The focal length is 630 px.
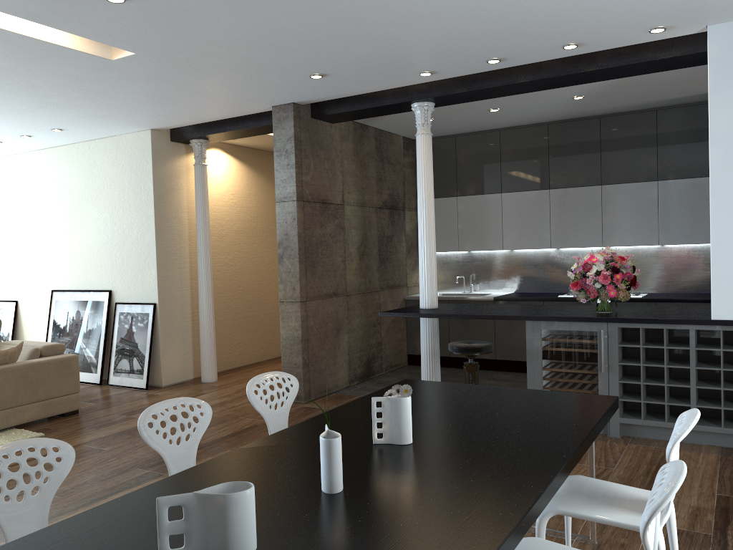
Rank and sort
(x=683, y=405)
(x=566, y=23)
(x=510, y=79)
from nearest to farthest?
1. (x=566, y=23)
2. (x=683, y=405)
3. (x=510, y=79)

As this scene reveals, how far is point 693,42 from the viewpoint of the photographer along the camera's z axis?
15.5 ft

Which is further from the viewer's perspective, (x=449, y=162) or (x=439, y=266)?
(x=439, y=266)

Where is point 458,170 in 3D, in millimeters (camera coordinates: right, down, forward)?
(1198, -1356, 8265)

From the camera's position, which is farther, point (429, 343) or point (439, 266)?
point (439, 266)

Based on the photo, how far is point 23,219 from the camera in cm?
864

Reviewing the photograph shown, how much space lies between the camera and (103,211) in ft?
25.6

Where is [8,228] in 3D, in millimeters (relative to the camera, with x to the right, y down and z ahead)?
(-4978, -653, 8838)

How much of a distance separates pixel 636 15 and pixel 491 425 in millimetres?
3042

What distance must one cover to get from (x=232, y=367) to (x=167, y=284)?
158 cm

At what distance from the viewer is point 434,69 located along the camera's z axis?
208 inches

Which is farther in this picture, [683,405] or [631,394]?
[631,394]

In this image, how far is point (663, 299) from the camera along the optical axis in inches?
264

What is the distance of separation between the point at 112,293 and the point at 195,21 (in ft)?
15.2

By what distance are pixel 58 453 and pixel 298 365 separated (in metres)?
3.99

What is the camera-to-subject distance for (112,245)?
775 cm

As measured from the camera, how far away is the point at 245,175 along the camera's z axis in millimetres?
8692

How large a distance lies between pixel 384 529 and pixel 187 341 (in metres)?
6.41

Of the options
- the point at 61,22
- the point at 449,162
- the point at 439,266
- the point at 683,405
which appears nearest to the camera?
the point at 61,22

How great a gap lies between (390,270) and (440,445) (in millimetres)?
5529

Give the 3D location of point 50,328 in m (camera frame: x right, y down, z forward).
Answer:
(-4.12, 0.70, 8.28)

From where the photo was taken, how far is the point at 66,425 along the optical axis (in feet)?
19.2

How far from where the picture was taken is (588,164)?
293 inches
